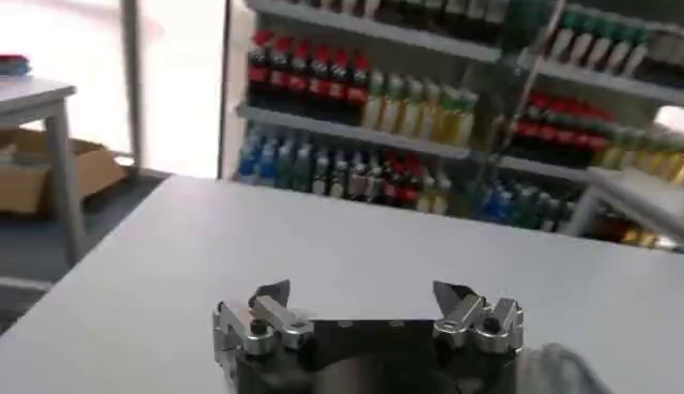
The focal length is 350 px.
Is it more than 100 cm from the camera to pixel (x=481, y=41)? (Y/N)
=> Y
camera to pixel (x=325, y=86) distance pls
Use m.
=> It's roughly 1.248 m from the lens.
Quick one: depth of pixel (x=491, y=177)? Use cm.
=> 127.7 cm, roughly.
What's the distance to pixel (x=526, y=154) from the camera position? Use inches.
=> 54.3 in.
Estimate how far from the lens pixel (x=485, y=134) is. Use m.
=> Around 1.277 m.
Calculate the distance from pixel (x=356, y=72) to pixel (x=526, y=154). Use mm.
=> Around 738 mm, point to point.
